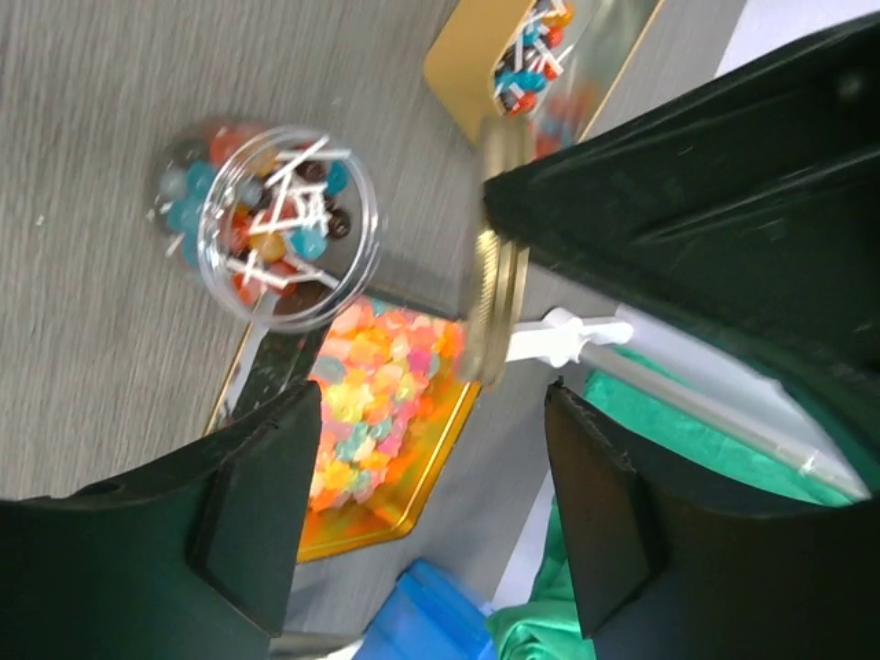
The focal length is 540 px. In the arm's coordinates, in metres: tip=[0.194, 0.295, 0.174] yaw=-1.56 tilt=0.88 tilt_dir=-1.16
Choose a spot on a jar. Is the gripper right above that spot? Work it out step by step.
Jar: at (264, 206)
Going straight down, the gripper lands at: (218, 269)
Offset right in the picture ≈ 0.020 m
Offset up in the picture ≈ 0.022 m
Picture right, in the arm's axes = (cos(yaw), sin(yaw)) = (cos(-1.56), sin(-1.56)) = (0.011, -1.000)
Picture up, in the arm's axes = (-sin(yaw), cos(yaw)) = (1.000, 0.011)
Move = offset right * picture right + offset up * picture up = 0.020 * (0.011, -1.000) + 0.022 * (1.000, 0.011) = (0.022, -0.020) m
New position = tip + move = (0.194, 0.295) + (0.022, -0.020) = (0.216, 0.275) m
Distance to move = sqrt(0.022^2 + (-0.020)^2) = 0.030 m
Lined up (within 0.02 m)? 0.030 >= 0.02, so no
